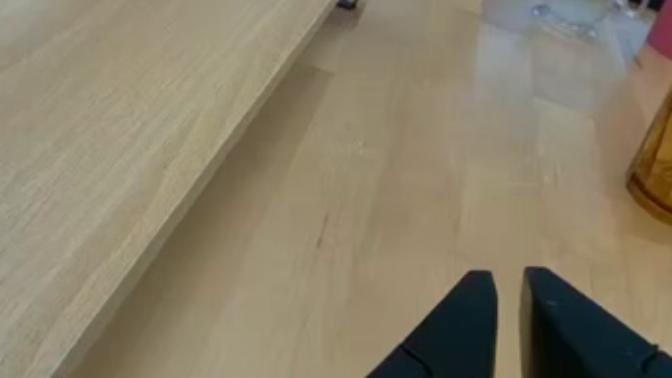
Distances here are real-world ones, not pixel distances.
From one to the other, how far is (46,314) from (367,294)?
0.429 feet

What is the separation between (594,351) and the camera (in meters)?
0.068

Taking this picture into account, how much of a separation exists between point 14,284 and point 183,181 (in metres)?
0.066

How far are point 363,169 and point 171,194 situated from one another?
133 millimetres

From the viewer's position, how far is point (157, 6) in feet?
1.113

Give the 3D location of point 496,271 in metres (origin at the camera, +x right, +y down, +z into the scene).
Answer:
(0.082, 0.042, 0.313)

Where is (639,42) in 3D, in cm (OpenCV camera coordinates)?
(31.1, -15.2, 60.7)

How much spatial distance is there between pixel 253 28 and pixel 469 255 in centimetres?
16.4

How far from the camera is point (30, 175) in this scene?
9.30 inches

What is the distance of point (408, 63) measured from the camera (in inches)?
17.85

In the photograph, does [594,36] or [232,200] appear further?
[594,36]

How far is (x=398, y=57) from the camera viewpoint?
0.458 m

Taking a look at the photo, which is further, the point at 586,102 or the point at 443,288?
the point at 586,102

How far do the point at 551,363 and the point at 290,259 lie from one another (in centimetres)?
21.9

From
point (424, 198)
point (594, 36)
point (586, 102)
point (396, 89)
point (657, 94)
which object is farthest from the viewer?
point (594, 36)

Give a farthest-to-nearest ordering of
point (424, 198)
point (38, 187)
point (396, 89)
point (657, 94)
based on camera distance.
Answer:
point (657, 94) > point (396, 89) > point (424, 198) > point (38, 187)

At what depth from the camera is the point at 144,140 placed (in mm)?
261

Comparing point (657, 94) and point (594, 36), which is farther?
point (594, 36)

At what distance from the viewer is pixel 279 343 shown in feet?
0.849

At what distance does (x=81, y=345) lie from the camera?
0.646 ft

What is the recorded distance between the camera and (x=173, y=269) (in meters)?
0.277

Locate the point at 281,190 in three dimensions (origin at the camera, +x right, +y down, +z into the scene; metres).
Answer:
(-0.026, 0.001, 0.326)
